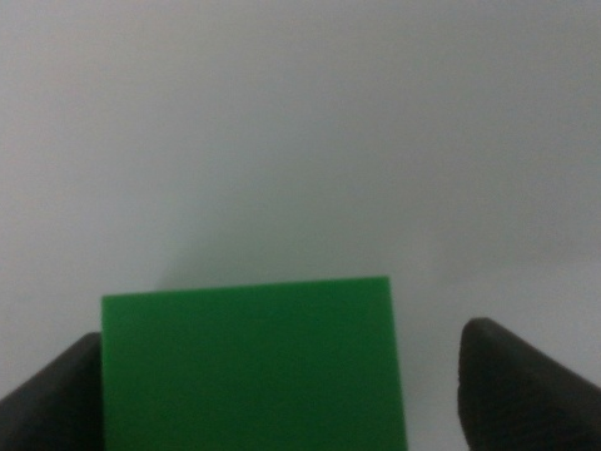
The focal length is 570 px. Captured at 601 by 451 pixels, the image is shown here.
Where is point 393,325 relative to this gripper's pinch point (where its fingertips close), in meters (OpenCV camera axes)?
(0.025, -0.002, 0.034)

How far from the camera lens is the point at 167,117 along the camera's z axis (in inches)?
6.70

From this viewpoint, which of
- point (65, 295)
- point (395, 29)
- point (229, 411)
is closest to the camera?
point (229, 411)

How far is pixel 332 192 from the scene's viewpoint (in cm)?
17.1

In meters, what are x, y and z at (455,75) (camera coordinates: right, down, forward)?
(0.049, -0.047, 0.181)

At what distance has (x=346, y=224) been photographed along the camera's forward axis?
169 millimetres

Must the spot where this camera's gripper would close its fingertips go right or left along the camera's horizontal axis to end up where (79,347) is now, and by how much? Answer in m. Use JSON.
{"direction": "left", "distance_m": 0.042}

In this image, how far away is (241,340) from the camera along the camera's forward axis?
0.11 metres

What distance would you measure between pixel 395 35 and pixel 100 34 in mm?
92

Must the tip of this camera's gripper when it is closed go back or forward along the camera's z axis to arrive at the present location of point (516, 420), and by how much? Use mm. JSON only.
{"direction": "back", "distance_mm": 22}

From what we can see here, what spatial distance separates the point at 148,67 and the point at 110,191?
4.0 cm

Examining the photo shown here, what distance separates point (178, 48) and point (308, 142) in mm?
50

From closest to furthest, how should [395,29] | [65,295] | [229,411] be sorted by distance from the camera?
[229,411] < [65,295] < [395,29]

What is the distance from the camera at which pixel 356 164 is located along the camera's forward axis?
173 mm

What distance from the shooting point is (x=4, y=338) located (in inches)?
6.06

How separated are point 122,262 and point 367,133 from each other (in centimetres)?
8.3

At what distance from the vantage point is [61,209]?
0.16m

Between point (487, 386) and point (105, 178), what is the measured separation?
0.12 meters

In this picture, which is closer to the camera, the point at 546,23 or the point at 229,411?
the point at 229,411

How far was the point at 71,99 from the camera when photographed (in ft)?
0.55

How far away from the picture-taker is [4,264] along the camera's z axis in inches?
6.20

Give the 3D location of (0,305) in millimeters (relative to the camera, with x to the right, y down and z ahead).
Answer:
(-83, 22, 156)

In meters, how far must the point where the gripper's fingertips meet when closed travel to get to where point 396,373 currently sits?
0.02

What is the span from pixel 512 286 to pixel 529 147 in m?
0.04

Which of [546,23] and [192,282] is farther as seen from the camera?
[546,23]

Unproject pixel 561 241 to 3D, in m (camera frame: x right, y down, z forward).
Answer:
(0.079, 0.005, 0.174)

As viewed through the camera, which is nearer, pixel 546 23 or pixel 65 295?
pixel 65 295
